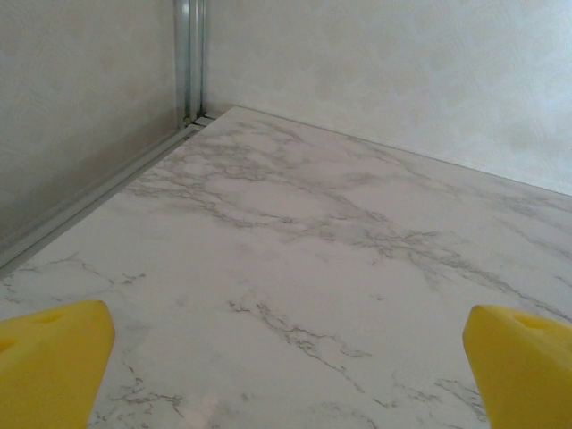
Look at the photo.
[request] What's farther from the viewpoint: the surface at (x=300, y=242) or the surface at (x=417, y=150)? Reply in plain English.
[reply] The surface at (x=417, y=150) is the farther one.
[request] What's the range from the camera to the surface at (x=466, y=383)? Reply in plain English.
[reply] Depth: 215 millimetres.
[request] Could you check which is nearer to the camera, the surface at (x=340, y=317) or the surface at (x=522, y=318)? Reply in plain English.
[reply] The surface at (x=522, y=318) is nearer the lens.
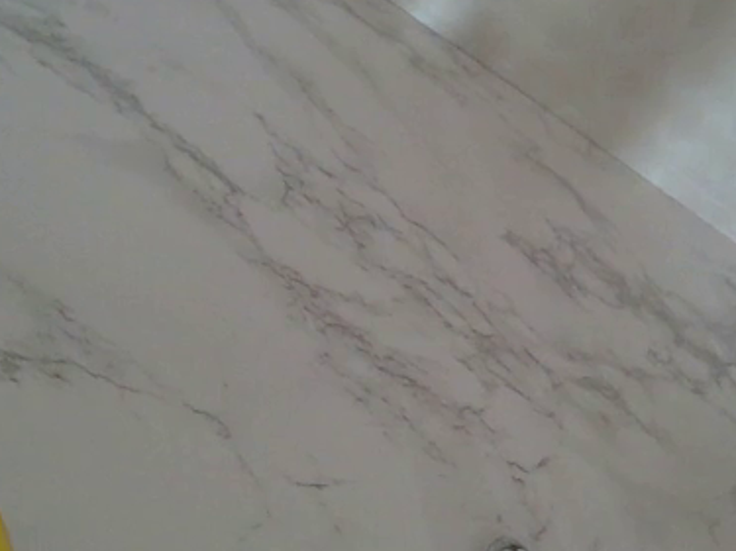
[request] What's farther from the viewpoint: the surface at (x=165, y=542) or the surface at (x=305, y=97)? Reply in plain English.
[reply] The surface at (x=305, y=97) is the farther one.
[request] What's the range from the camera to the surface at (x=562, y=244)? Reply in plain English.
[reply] Depth: 468 millimetres.
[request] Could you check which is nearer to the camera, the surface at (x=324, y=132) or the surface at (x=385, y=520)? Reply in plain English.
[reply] The surface at (x=385, y=520) is nearer the lens.
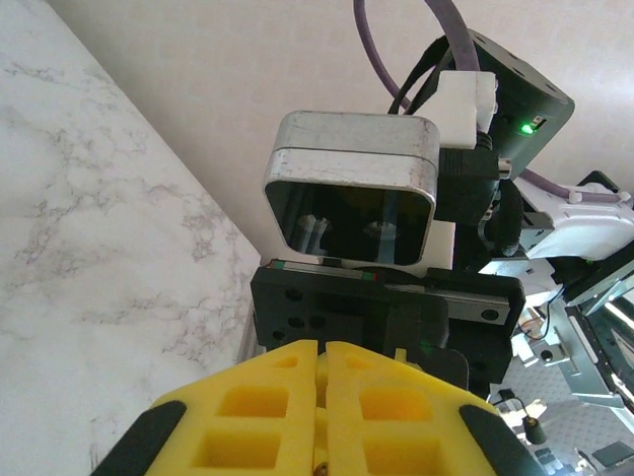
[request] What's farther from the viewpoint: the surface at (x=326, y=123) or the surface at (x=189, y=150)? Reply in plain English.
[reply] The surface at (x=189, y=150) is the farther one.
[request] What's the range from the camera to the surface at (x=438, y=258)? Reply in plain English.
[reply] Depth: 145 millimetres.
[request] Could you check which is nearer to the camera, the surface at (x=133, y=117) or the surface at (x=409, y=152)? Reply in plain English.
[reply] The surface at (x=409, y=152) is nearer the lens.
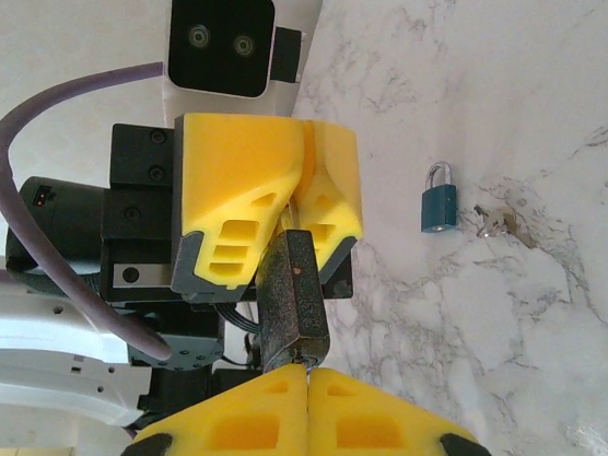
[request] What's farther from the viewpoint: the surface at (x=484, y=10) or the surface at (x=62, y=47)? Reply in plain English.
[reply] The surface at (x=62, y=47) is the farther one.
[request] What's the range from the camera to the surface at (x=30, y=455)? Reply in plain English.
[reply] Depth: 3019 millimetres.
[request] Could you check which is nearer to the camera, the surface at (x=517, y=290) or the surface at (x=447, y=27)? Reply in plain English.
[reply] The surface at (x=517, y=290) is nearer the lens.
